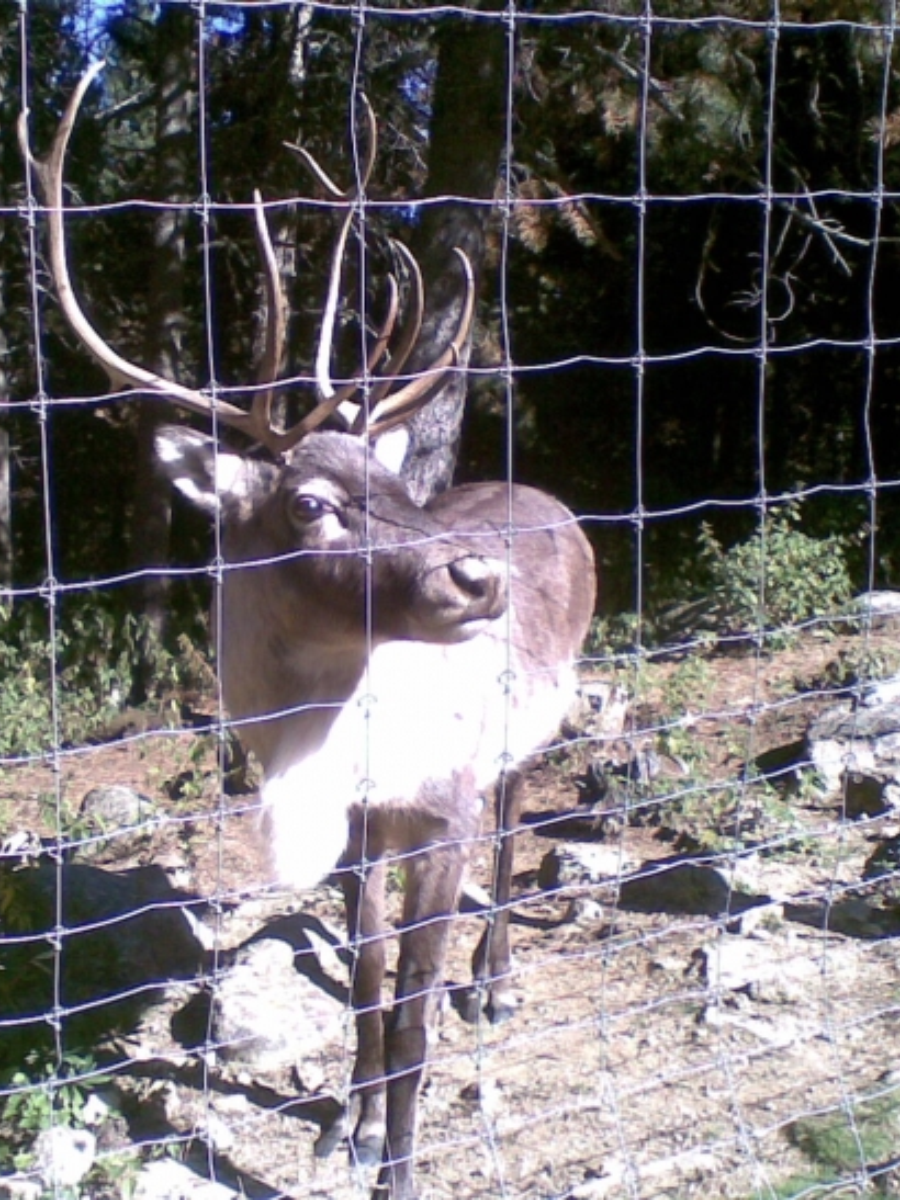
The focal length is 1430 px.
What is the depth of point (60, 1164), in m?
3.146
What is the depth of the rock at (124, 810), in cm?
577.3
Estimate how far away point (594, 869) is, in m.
5.133
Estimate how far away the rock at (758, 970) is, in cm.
412.9
